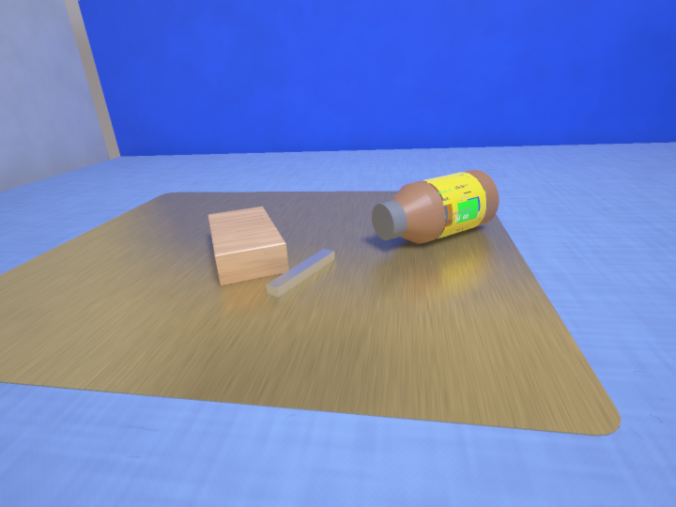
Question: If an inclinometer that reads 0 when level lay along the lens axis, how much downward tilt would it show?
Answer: about 24 deg

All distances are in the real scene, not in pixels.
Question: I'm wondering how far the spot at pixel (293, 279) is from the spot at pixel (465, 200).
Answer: about 15.5 centimeters

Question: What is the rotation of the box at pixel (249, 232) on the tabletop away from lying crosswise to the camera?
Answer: about 70 deg

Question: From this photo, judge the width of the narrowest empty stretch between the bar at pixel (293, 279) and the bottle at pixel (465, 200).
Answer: about 4.0 centimeters

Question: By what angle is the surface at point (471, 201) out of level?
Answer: about 70 deg

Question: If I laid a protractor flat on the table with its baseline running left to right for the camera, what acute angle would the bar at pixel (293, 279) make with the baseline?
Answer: about 56 deg

